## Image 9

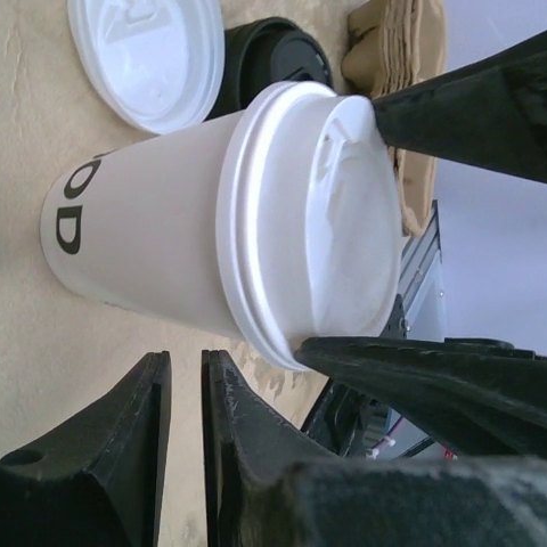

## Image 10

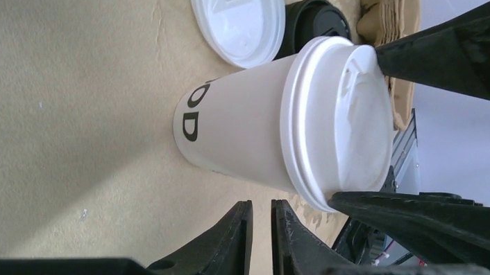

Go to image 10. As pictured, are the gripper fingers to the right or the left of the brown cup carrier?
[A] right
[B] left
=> B
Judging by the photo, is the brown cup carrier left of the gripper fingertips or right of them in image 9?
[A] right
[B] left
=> A
